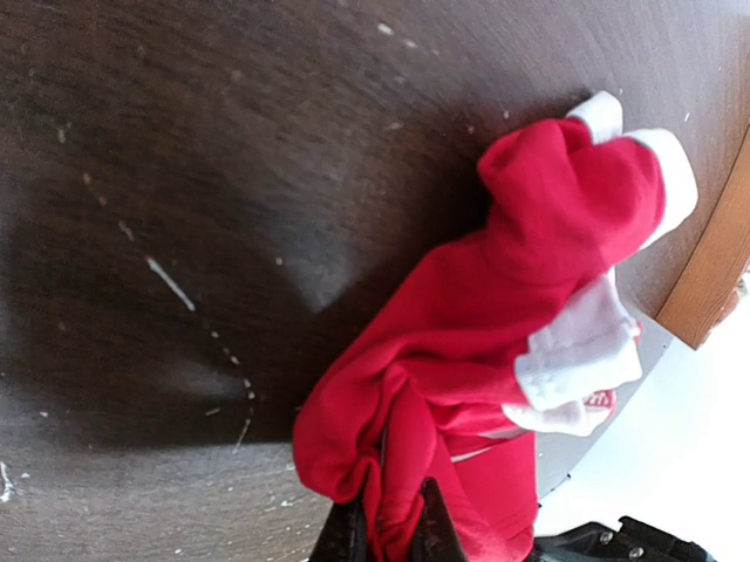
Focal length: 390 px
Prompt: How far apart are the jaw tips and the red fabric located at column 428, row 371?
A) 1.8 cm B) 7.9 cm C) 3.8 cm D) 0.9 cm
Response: C

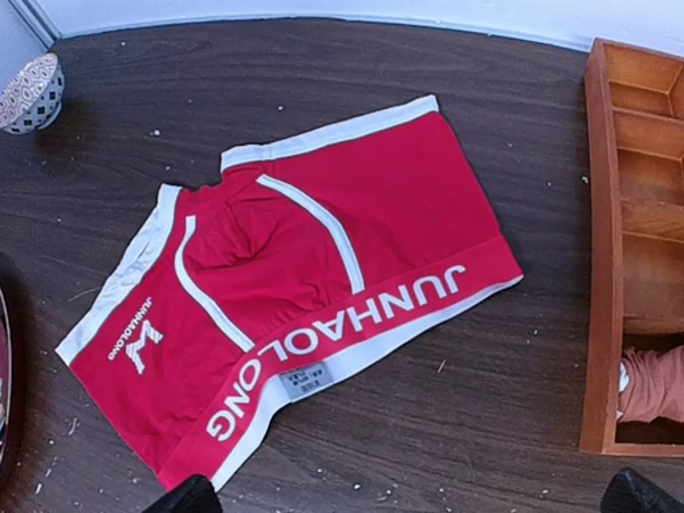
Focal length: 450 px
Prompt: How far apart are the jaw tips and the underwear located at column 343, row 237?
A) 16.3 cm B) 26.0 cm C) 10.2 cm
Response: B

